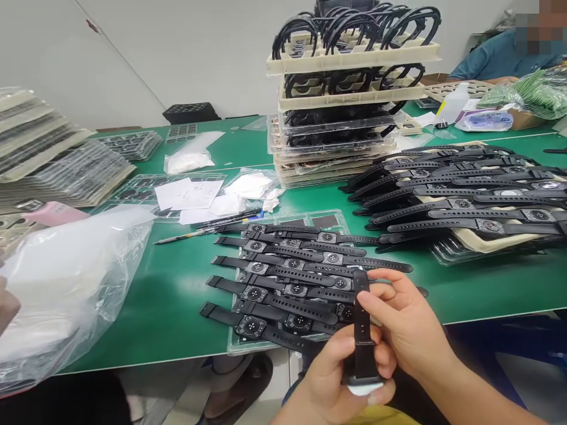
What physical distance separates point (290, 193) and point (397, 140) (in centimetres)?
47.3

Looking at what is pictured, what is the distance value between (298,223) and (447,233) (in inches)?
11.29

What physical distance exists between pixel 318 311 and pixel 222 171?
57.3cm

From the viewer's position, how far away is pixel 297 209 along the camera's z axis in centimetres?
48.2

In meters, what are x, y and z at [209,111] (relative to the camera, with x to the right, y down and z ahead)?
(-0.670, -1.247, 1.911)

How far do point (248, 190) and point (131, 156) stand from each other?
0.547m

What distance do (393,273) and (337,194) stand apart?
12.48 inches

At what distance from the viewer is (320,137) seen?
391 mm

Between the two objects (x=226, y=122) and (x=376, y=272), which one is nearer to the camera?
(x=376, y=272)

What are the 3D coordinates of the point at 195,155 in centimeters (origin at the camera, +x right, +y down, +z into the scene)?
(-28.9, -25.3, 69.8)

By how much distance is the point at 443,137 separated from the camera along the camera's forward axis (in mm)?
595

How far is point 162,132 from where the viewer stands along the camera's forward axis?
1.022 metres

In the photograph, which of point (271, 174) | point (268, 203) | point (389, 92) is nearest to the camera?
point (389, 92)

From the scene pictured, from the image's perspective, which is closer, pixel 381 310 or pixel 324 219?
pixel 381 310

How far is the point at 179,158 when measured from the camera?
69.5cm

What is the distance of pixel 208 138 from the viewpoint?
838mm

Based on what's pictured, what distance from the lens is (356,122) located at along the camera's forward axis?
0.326 meters

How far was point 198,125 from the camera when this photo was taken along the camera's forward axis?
3.328ft

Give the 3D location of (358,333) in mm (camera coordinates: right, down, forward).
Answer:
(79, 168, 185)

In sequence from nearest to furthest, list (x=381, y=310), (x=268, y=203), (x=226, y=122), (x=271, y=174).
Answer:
(x=381, y=310) < (x=268, y=203) < (x=271, y=174) < (x=226, y=122)

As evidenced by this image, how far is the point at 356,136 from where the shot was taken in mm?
362

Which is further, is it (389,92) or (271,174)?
(271,174)

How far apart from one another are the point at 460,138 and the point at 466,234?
0.662 m
